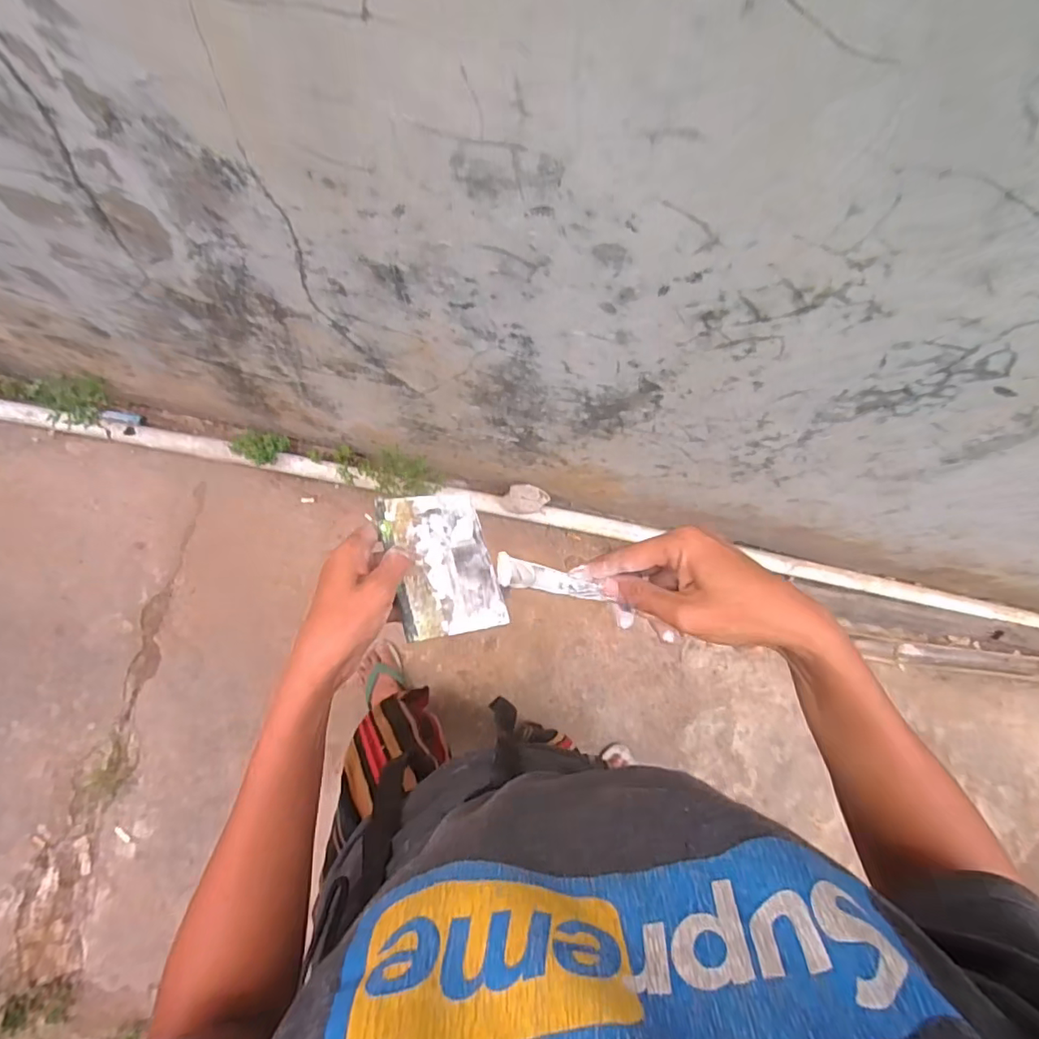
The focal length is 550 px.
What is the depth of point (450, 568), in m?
0.436
